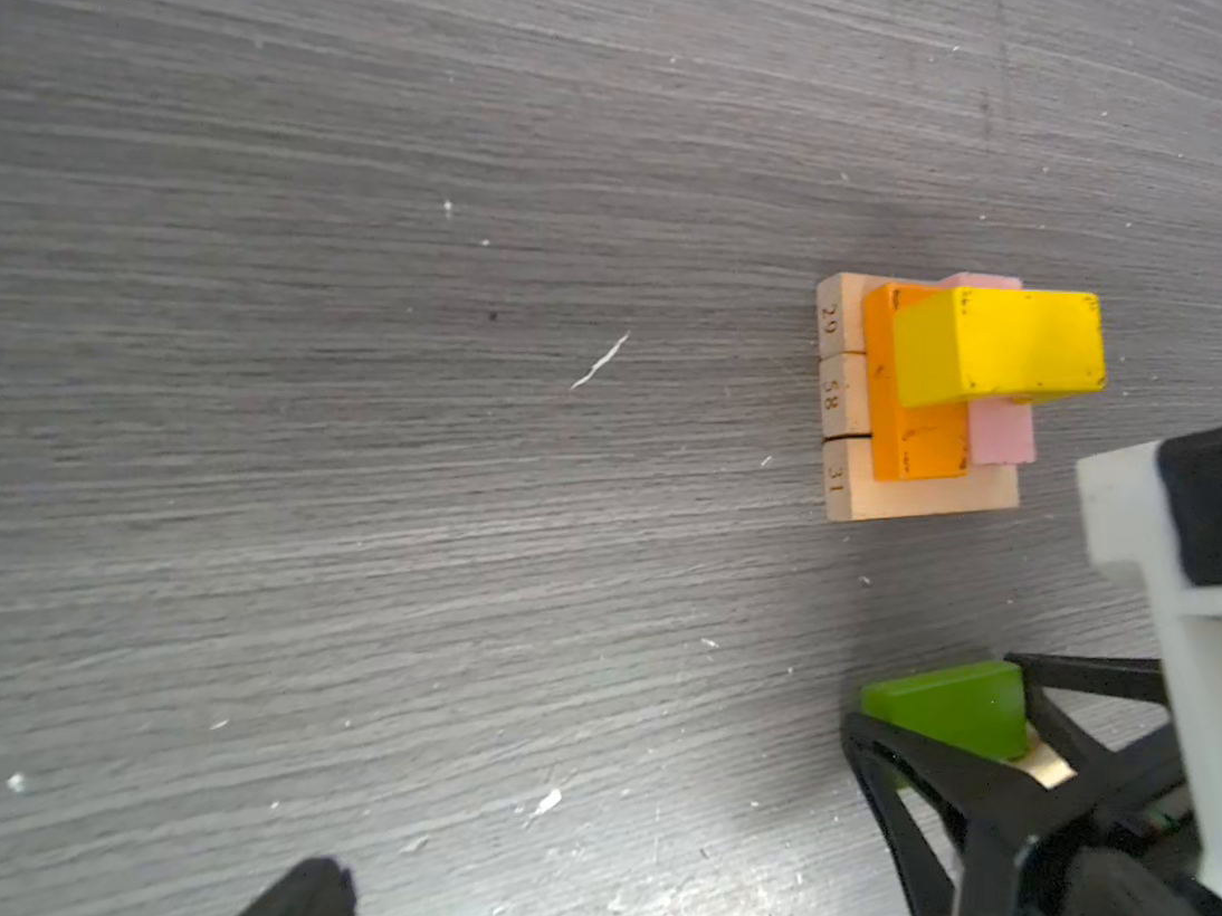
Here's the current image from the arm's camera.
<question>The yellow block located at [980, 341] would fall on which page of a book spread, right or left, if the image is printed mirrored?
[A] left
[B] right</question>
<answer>A</answer>
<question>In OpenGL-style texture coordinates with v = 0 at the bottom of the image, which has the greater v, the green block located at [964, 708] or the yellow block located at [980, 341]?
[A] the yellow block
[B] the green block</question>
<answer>A</answer>
